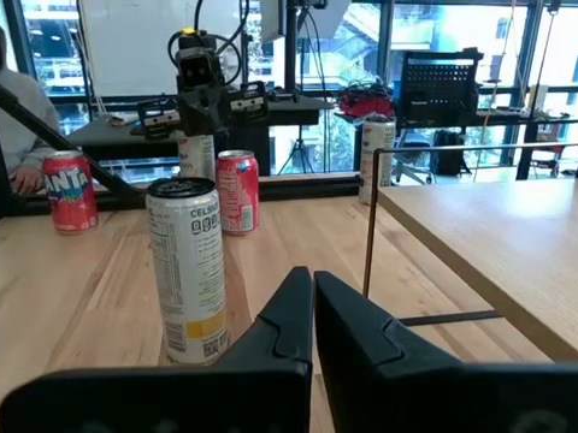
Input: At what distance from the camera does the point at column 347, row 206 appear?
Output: 73.9 centimetres.
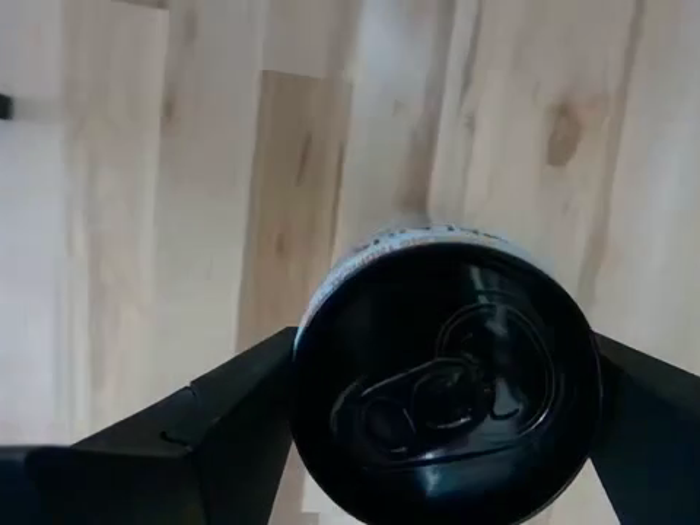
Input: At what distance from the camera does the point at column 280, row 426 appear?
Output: 8.8 centimetres.
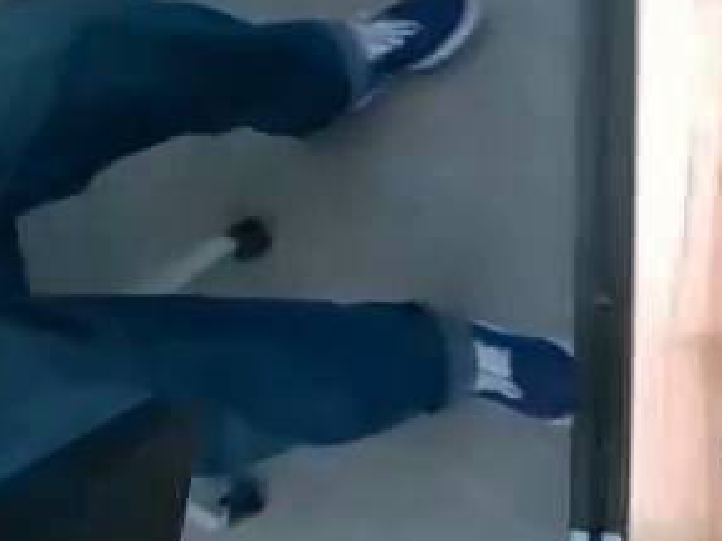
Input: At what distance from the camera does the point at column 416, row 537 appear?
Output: 101.5 centimetres.
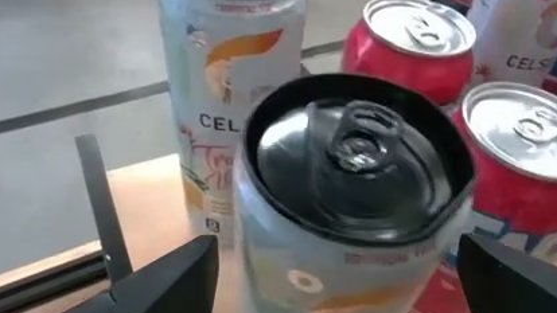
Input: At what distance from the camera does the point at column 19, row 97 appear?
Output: 182.1 centimetres.
